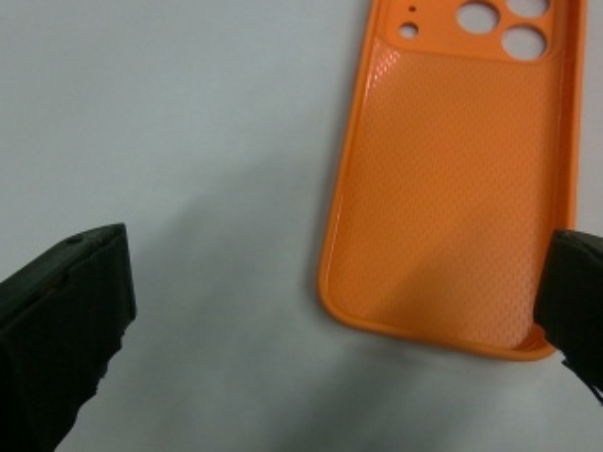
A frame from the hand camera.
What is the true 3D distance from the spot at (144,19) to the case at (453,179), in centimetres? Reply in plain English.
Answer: Between the spot at (144,19) and the case at (453,179), the distance is 14.7 centimetres.
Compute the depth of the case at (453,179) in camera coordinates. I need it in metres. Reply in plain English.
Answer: In this image, the depth of the case at (453,179) is roughly 0.142 metres.
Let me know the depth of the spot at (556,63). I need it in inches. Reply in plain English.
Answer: The distance from the camera to the spot at (556,63) is 6.0 inches.
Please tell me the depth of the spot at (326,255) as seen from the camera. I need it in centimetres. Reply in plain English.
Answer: The camera sees the spot at (326,255) at a depth of 13.4 centimetres.
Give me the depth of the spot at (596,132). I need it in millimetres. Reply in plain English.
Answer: Relative to the camera, the spot at (596,132) sits at a depth of 144 millimetres.
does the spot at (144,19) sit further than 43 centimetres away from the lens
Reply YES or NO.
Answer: NO.
